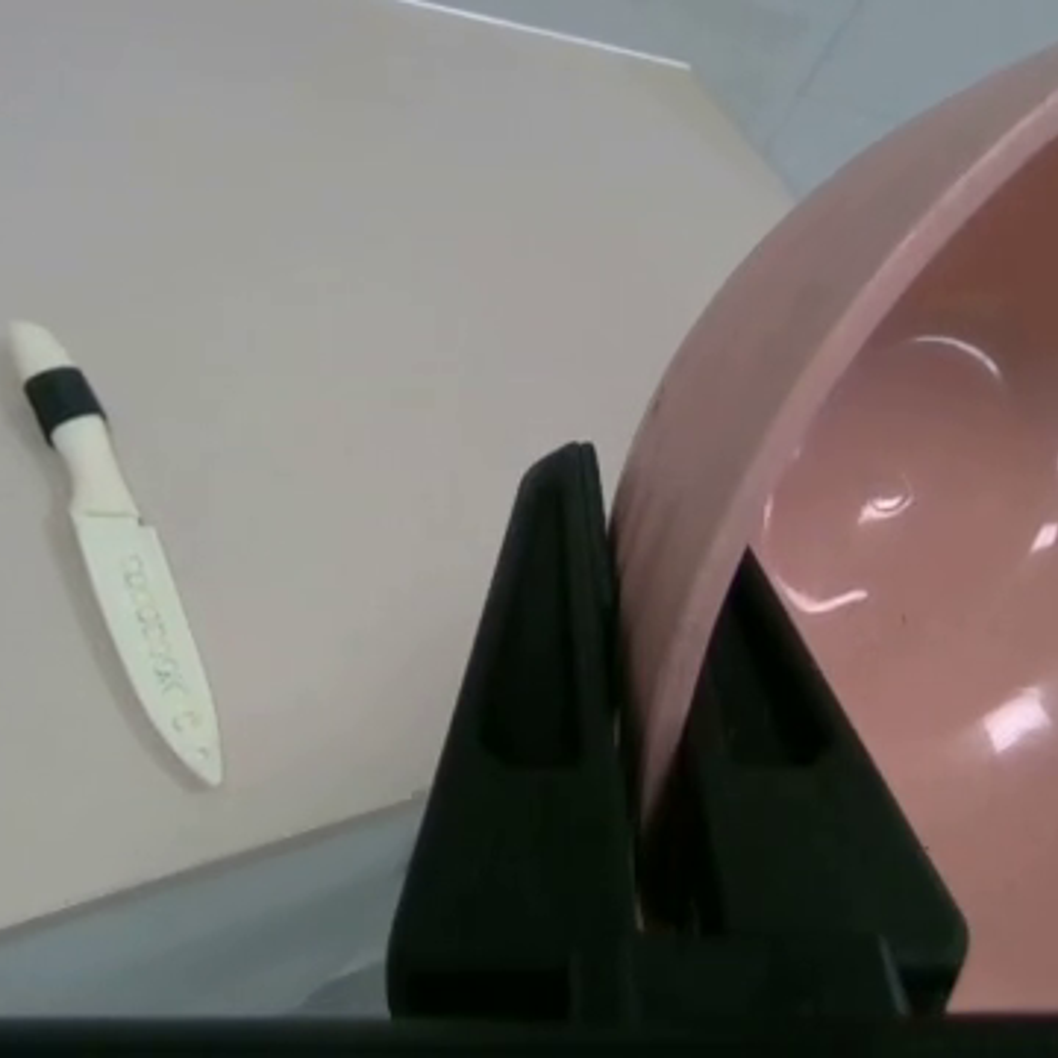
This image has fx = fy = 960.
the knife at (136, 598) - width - 25 millimeters
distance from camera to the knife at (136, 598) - 339 millimeters
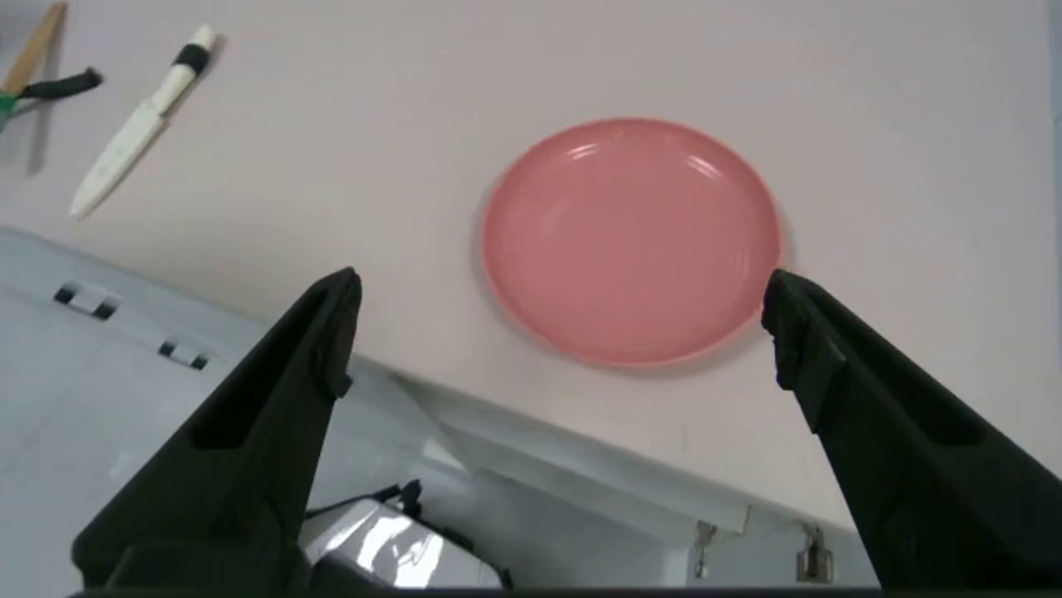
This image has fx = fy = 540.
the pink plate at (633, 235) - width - 167 millimeters
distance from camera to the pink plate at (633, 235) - 334 millimeters
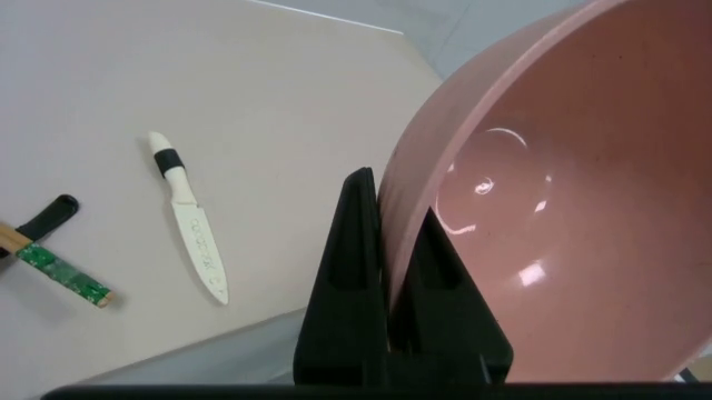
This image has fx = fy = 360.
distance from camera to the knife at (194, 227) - 346 millimeters
